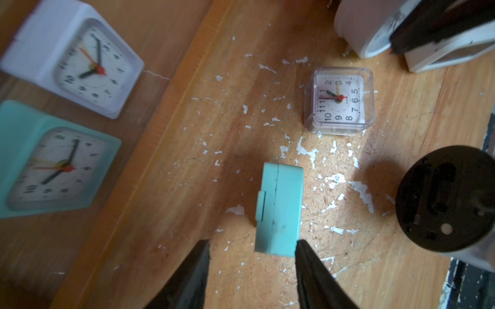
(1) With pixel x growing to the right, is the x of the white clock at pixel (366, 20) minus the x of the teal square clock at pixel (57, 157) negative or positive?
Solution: positive
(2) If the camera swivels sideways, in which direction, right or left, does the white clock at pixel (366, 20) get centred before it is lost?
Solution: right
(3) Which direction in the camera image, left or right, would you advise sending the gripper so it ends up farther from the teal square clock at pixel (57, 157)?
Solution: right
